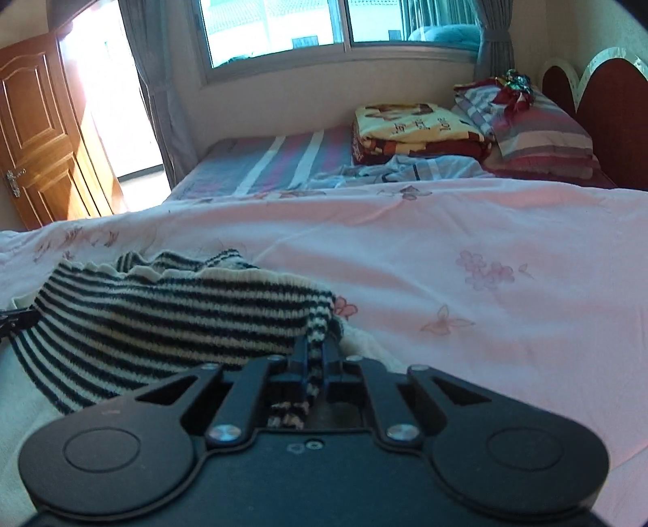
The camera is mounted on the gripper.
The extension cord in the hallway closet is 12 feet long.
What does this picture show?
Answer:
It shows a bedroom where a striped knitted garment lies on a bed with a pale pink cover, just beyond my black gripper.
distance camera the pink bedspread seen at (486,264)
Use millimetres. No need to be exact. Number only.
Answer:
199
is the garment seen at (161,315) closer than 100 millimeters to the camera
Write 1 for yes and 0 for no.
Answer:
0
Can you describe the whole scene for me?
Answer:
My black gripper is in the foreground, over a pale pink bed cover with a black-and-cream striped knit on it. Behind that is another bed area with a striped cover, folded bedding and a pillow below a window. A brown wooden door stands open on the left, beside a grey curtain.
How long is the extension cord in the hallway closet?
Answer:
It is 12 feet long.
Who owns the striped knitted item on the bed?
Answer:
I can't tell who owns it from the photo.
